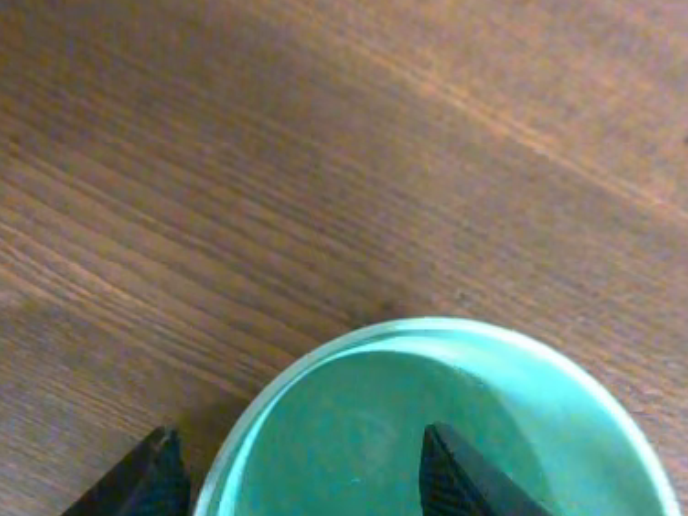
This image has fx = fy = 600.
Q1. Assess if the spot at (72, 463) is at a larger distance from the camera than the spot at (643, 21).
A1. no

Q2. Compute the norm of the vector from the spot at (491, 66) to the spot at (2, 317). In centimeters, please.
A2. 17.1

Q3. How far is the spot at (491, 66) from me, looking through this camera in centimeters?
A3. 19.5

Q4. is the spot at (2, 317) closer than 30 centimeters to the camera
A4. yes

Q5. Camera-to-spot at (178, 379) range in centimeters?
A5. 17.3

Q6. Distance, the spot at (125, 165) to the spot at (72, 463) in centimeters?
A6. 8.9

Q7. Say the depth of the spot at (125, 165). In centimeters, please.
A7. 17.9

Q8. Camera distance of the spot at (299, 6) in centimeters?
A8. 19.1

